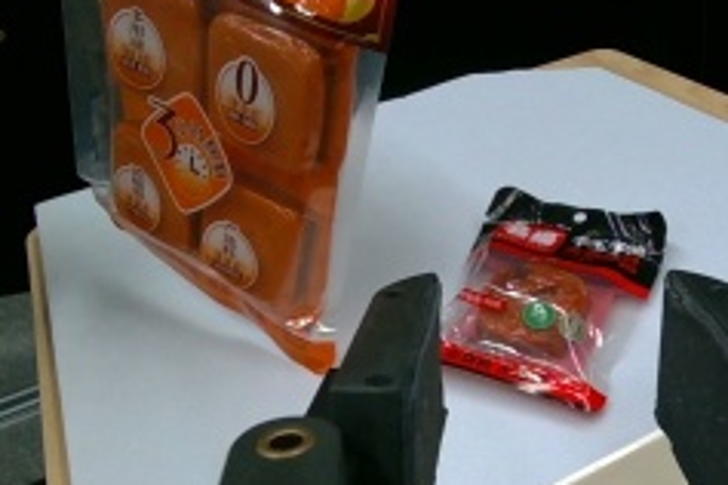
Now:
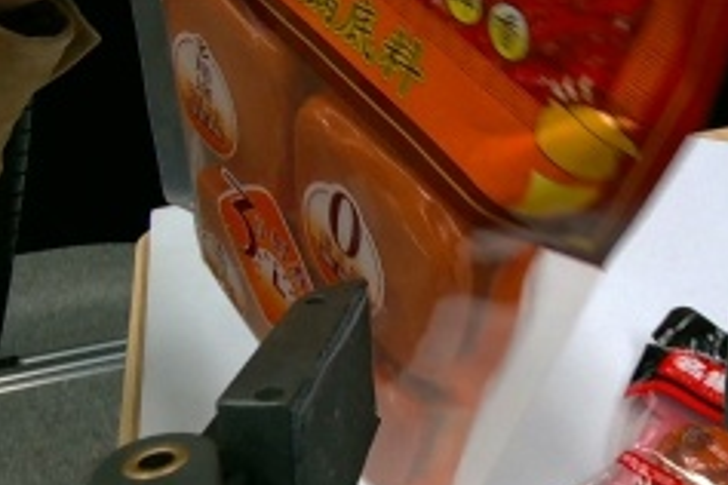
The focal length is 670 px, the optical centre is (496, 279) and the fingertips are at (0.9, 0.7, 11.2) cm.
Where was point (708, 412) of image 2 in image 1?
[530, 256]
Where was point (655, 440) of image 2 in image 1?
[488, 280]
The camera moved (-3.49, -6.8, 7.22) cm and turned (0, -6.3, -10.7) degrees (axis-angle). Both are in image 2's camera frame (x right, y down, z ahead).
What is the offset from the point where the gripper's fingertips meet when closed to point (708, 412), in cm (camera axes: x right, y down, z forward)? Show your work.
Same point in image 1: (530, 256)
Lens distortion: small
Without the rotation = (530, 256) rotated by (0, 6.3, 10.7) degrees = (608, 269)
Shift in y = 269 - 412 = -143 px
Pixels from centre = 269 - 279 = -10 px
Depth = (focal length * move down - pixels from centre * move ahead) / shift = (670 * (-6.8) - (-10) * 7.22) / (-143) = (-4556 - (-72.2)) / (-143) = -4483.8 / (-143) = 31.4 cm
Right of the camera = (x - centre x) * depth / focal length = (708 - 496) * 31.4 / 670 = 9.9 cm
Down from the camera = (y - centre y) * depth / focal length = (412 - 279) * 31.4 / 670 = 6.2 cm
From the fingertips = (right, down, depth) - fingertips = (9.9, 6.2, 31.4) - (0.9, 0.7, 11.2) = (9.0, 5.5, 20.2) cm
Would closing now pinch that exact spot? no
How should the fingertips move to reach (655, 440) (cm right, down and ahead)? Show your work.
Same point in image 1: (488, 280)
Lens distortion: small
Without the rotation = (488, 280) rotated by (0, 6.3, 10.7) degrees = (561, 285)
Shift in y = 285 - 440 = -155 px
Pixels from centre = 285 - 279 = 6 px
Depth = (focal length * move down - pixels from centre * move ahead) / shift = (670 * (-6.8) - 6 * 7.22) / (-155) = (-4556 - 43.32) / (-155) = -4599.32 / (-155) = 29.7 cm
Right of the camera = (x - centre x) * depth / focal length = (655 - 496) * 29.7 / 670 = 7.0 cm
Down from the camera = (y - centre y) * depth / focal length = (440 - 279) * 29.7 / 670 = 7.1 cm
From the fingertips = (right, down, depth) - fingertips = (7.0, 7.1, 29.7) - (0.9, 0.7, 11.2) = (6.1, 6.4, 18.5) cm
Would closing now pinch that exact spot? no
